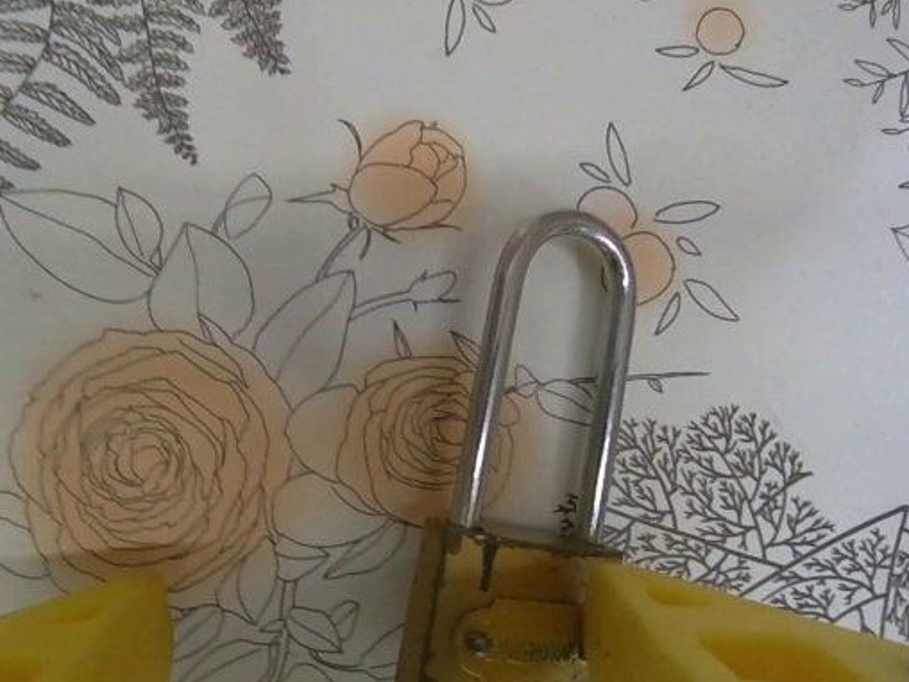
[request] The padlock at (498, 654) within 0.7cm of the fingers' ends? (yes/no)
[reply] No
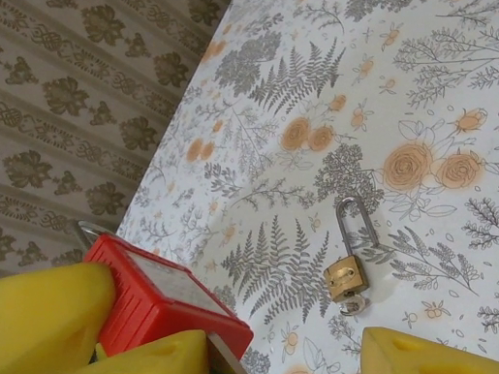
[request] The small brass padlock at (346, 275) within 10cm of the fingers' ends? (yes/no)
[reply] No
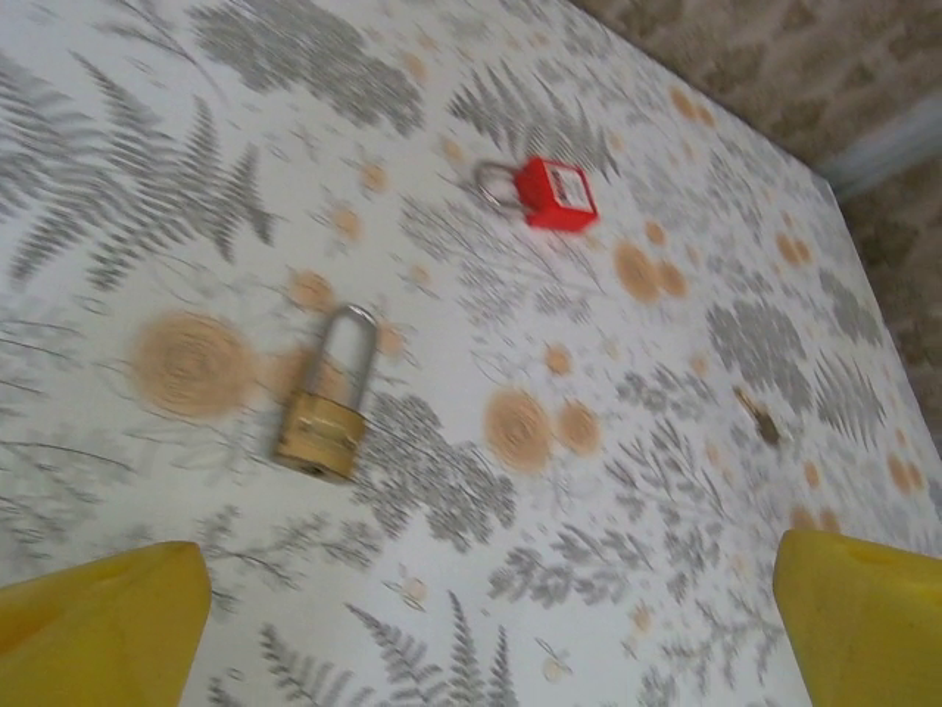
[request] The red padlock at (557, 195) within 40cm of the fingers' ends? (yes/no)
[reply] Yes
